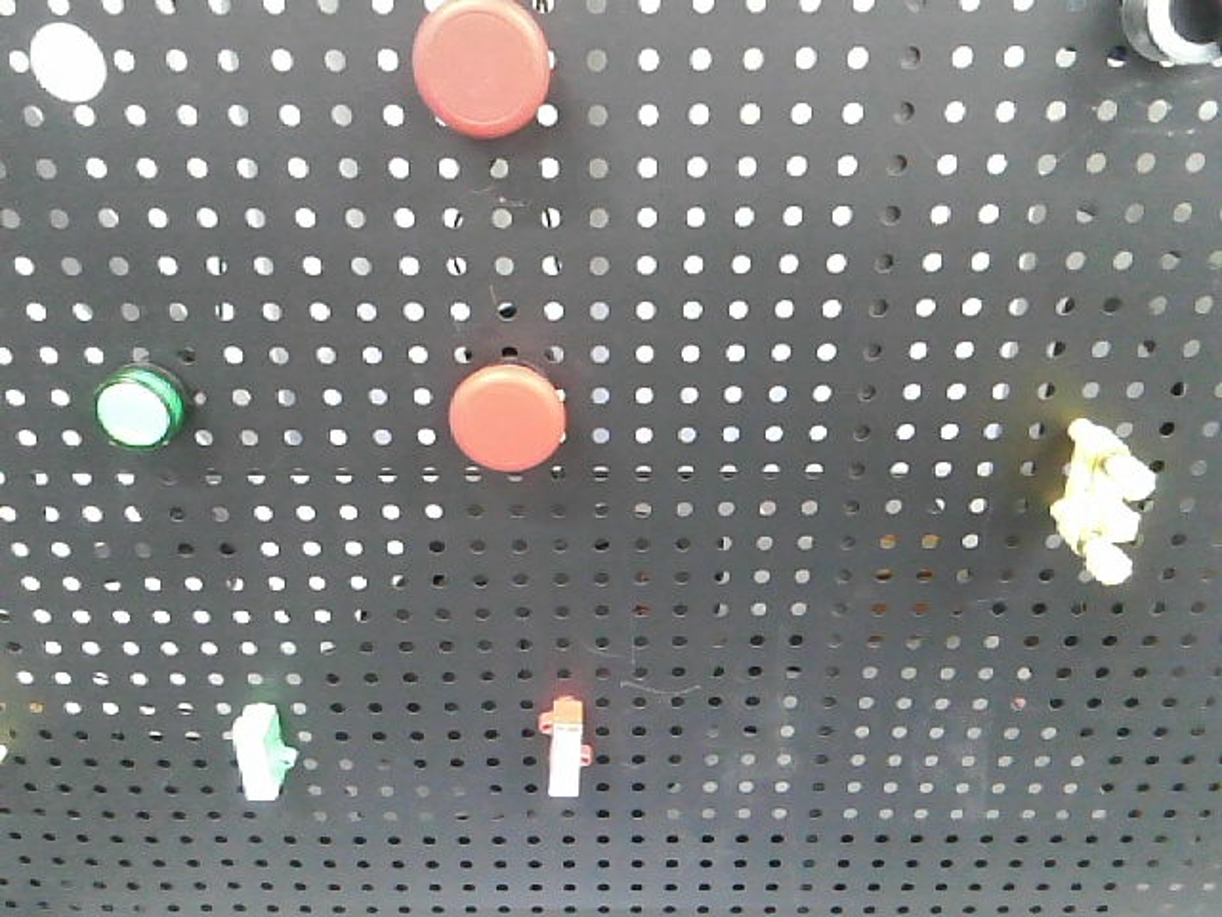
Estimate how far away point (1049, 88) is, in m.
0.292
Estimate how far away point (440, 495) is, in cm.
35.1
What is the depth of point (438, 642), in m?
0.380
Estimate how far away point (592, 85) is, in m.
0.290
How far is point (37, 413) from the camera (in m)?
0.336
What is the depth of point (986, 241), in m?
0.313
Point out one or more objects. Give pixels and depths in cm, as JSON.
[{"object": "black perforated pegboard panel", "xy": [487, 457], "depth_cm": 31.9}, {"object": "green round push button", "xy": [140, 407], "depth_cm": 32.2}]
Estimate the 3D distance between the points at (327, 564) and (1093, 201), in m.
0.299
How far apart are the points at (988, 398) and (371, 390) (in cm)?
22.0
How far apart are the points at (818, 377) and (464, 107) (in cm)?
14.8
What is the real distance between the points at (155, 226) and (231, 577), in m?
0.137
